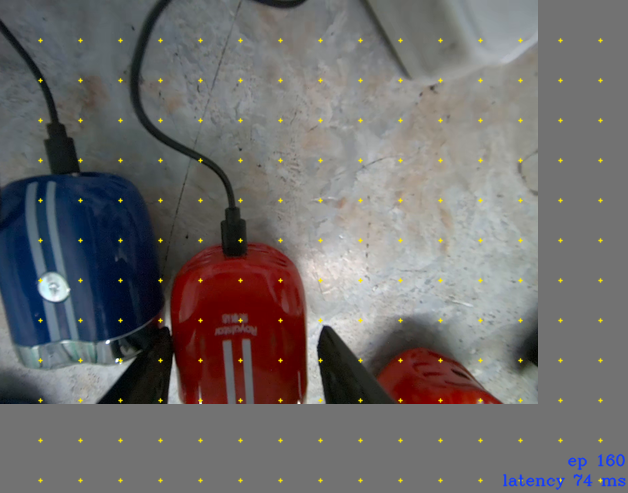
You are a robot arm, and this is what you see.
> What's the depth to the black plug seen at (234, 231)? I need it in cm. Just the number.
8.8
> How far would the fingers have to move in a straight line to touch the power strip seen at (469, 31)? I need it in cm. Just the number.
12.0
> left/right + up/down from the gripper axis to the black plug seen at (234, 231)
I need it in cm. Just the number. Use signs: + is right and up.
(-0.5, 4.0)
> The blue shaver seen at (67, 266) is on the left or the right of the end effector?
left
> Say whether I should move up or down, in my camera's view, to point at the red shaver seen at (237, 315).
up
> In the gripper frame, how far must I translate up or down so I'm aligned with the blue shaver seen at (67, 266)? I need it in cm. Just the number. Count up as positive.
3.7
